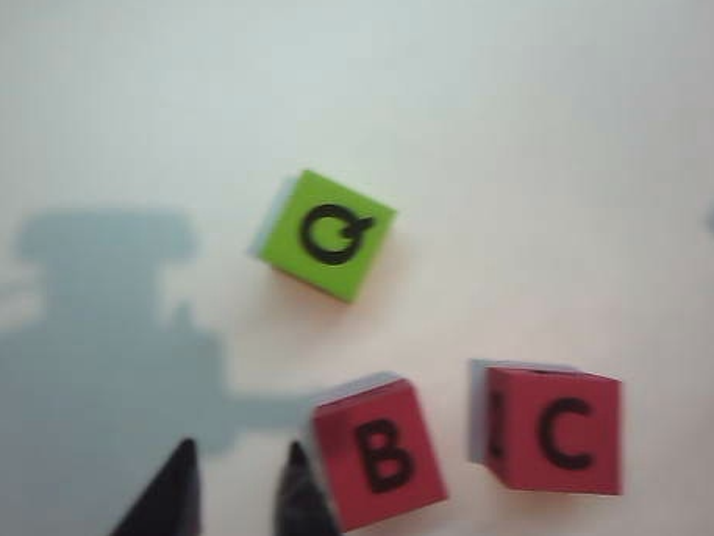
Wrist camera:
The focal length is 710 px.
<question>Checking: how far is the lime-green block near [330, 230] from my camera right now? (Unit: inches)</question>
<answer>13.6 in.</answer>
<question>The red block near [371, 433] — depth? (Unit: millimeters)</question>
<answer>327 mm.</answer>
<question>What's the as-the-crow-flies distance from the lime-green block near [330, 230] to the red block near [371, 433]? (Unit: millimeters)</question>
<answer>96 mm.</answer>
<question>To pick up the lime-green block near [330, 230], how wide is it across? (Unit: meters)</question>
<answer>0.049 m.</answer>
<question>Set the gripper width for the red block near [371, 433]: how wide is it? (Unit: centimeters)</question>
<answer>4.9 cm.</answer>
